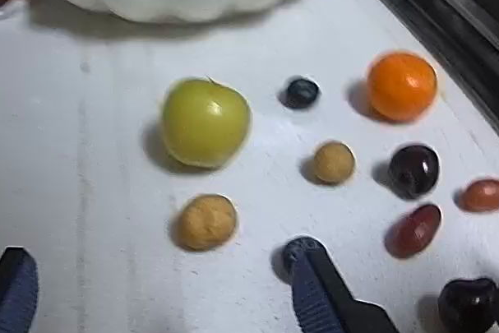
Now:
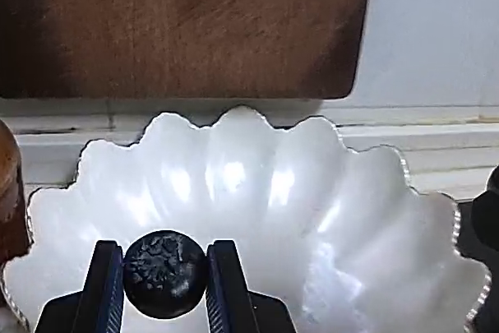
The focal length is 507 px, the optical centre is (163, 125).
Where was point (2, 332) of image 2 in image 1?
[17, 14]
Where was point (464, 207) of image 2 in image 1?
out of view
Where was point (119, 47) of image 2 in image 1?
out of view
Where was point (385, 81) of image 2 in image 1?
out of view
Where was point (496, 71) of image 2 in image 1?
out of view
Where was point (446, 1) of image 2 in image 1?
out of view
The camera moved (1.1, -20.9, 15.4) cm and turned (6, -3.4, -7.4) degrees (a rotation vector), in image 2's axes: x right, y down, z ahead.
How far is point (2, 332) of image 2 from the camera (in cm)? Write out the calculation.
Match in image 1: (17, 14)
Lens distortion: too large to triangulate
Depth by eye: about 30.6 cm
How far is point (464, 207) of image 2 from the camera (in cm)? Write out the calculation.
Match in image 1: out of view, so can't triangulate
Depth by eye: about 37.5 cm
